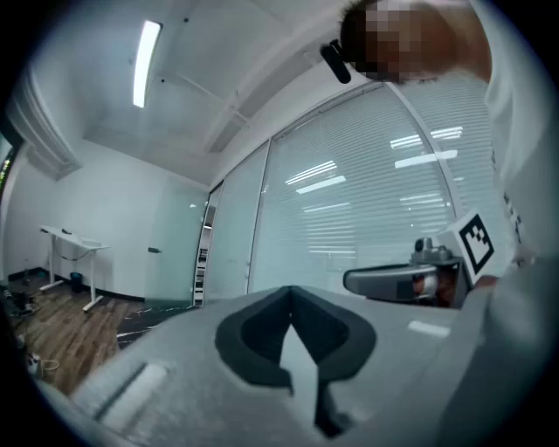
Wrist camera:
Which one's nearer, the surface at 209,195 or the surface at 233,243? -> the surface at 233,243
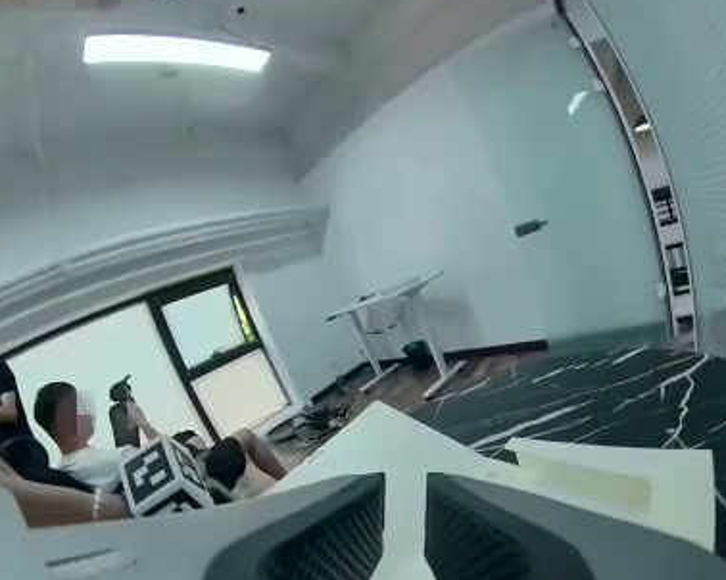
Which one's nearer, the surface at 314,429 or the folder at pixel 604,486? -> the folder at pixel 604,486
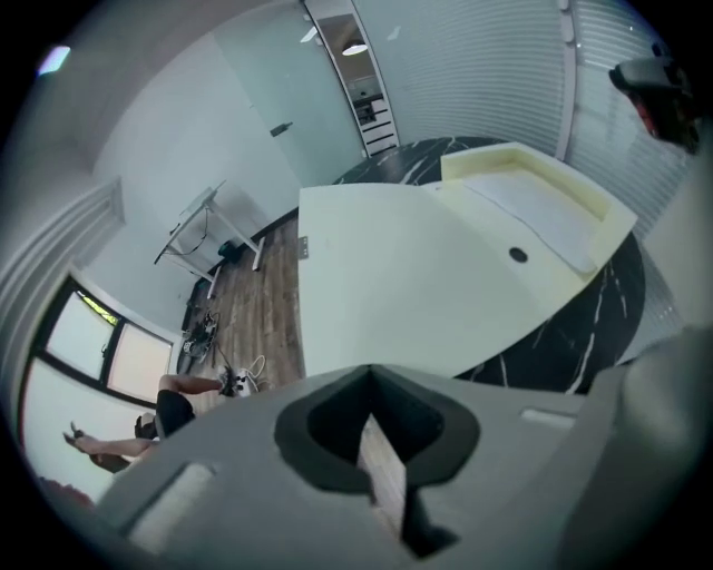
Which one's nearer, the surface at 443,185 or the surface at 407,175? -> the surface at 443,185
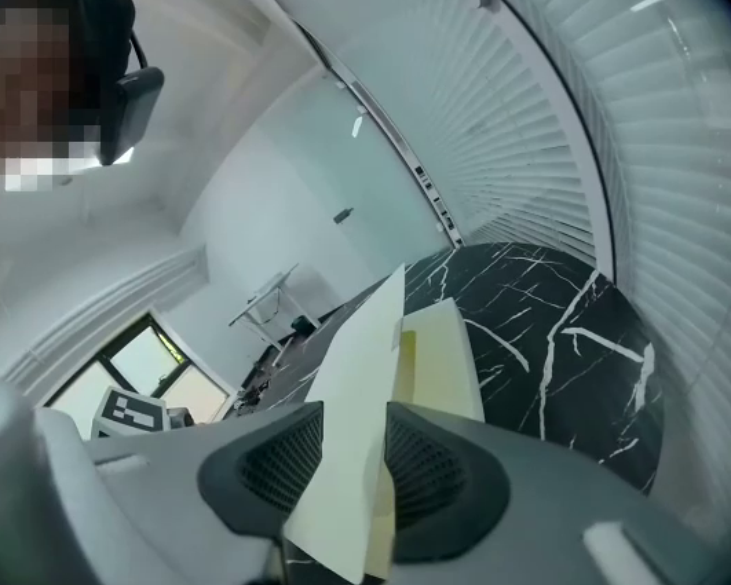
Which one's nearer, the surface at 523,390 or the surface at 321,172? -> the surface at 523,390
